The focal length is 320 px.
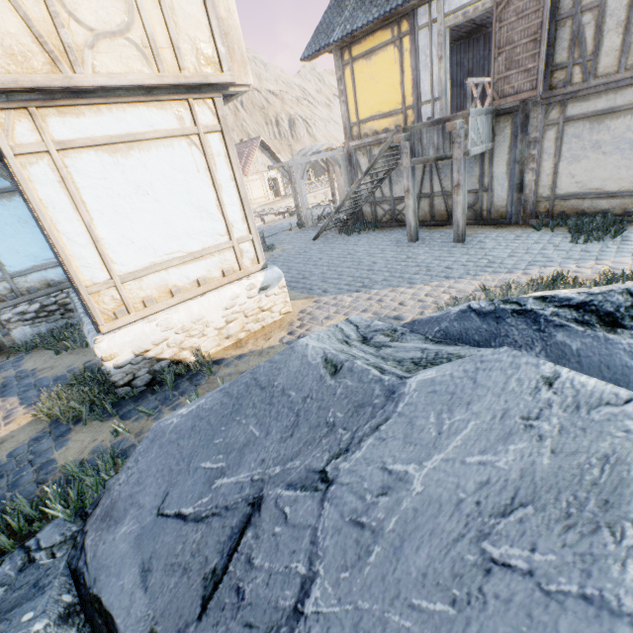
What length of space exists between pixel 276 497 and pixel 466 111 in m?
8.62

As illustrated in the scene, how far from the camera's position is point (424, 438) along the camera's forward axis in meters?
1.54

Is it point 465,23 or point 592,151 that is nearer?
point 592,151

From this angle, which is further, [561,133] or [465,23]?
[465,23]

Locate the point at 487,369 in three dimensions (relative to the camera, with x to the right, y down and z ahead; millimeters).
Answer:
(858, 266, 1592)

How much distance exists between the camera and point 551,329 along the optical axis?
6.65ft

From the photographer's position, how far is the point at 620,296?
1922 millimetres

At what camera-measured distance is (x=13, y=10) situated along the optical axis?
11.1 feet

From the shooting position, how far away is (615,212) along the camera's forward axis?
7.59 metres

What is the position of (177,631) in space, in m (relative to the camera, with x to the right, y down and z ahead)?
(-0.78, 1.77, 1.78)

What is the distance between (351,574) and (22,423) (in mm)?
5764

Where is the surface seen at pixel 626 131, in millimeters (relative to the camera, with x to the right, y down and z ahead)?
(6781, -4056, 6922)

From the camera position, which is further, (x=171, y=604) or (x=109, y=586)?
(x=109, y=586)

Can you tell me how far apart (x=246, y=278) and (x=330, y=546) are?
496 cm

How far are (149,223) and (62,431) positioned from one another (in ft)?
10.6

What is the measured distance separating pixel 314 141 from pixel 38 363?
259 feet

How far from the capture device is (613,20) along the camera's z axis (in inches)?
252

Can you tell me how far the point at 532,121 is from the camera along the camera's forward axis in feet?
25.9

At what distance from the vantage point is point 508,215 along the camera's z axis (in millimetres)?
9078

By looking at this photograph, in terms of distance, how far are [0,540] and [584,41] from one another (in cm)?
1231

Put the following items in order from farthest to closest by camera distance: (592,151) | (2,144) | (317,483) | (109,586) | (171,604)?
(592,151) > (2,144) > (109,586) > (171,604) > (317,483)

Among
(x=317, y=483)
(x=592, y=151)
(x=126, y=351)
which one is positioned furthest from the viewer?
(x=592, y=151)

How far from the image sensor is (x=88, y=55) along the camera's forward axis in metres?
3.85
